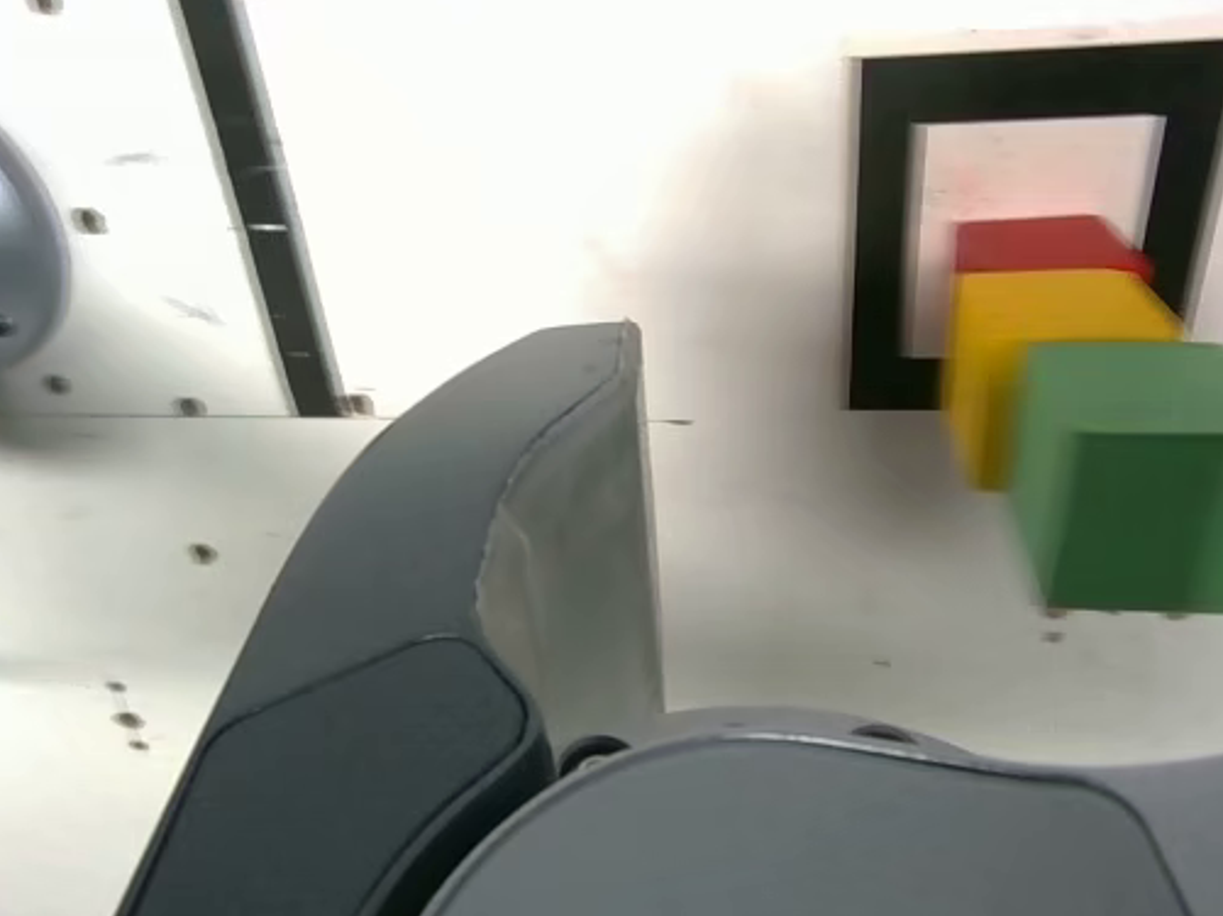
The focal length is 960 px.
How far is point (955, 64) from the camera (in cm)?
25.1
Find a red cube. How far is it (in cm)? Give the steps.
Location: (1033, 250)
Edge pixels: (953, 241), (1131, 248)
Apparent size = √((1131 − 953)² + (248 − 241)²) = 178 px
Physical size ≈ 4.5 cm
Distance from the camera = focal length × physical size / apparent size = 960 × 4.5 / 178 = 24.3 cm
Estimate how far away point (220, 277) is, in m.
0.312
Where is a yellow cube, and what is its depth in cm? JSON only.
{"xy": [997, 348], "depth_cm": 20.4}
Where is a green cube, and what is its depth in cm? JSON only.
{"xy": [1146, 472], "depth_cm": 17.2}
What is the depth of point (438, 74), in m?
0.271
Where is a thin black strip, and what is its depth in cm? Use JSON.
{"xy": [245, 164], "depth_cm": 29.2}
